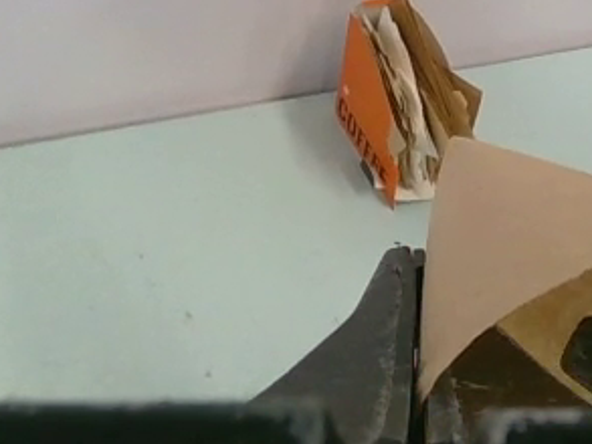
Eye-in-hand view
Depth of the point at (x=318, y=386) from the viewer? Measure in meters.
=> 0.089 m.
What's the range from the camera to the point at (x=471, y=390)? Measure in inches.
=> Approximately 3.4 in.
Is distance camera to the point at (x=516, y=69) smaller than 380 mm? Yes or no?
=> No.
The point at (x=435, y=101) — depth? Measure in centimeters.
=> Somewhere near 61.8 cm.
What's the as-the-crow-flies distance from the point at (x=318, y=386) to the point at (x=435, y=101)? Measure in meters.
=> Around 0.551 m, point to point.
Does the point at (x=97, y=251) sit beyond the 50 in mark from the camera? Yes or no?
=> No.
